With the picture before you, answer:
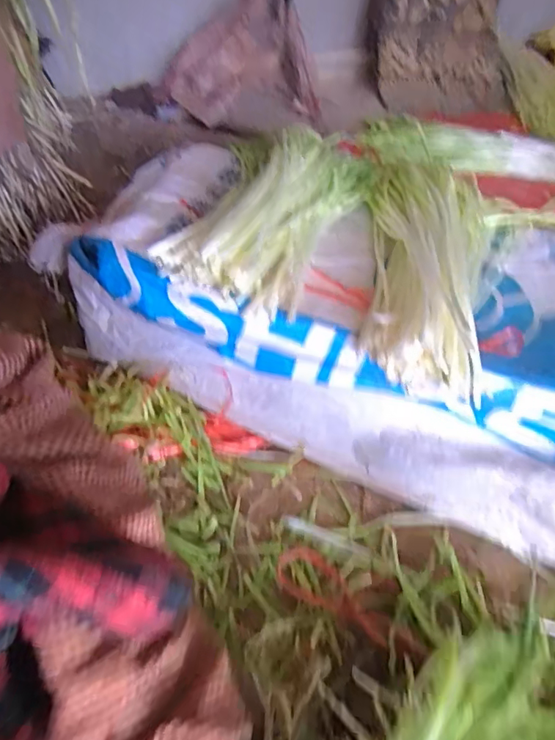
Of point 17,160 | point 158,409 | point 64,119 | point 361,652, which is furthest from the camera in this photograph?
point 64,119

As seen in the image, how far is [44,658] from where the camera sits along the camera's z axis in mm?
218

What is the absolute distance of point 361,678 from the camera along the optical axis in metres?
0.470

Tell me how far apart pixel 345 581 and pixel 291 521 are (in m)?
0.088

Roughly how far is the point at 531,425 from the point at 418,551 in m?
0.185

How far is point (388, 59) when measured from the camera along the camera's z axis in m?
1.698

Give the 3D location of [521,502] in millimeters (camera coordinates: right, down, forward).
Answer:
(267, 144, 576)

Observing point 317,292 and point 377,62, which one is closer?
point 317,292

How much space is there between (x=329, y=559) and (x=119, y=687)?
384 mm

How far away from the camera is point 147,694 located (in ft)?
0.762

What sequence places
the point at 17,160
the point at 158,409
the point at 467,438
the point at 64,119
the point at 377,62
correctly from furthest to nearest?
the point at 377,62, the point at 64,119, the point at 17,160, the point at 158,409, the point at 467,438

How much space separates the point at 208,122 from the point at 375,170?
82.4 cm

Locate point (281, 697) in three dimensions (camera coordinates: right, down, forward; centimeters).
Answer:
(0.3, 28.1, 45.5)

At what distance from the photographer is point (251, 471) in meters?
0.636

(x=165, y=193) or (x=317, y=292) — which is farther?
(x=165, y=193)

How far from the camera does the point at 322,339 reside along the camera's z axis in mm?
568

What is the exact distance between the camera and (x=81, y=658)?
223 mm

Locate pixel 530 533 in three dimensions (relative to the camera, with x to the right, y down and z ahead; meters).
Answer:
(0.279, 0.179, 0.583)

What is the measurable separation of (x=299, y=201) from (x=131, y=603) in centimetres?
54.1

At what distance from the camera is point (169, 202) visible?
676 millimetres

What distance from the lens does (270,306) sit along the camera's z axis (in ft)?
1.835

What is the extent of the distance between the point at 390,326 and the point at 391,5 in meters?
1.673

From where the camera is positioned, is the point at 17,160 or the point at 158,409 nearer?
the point at 158,409
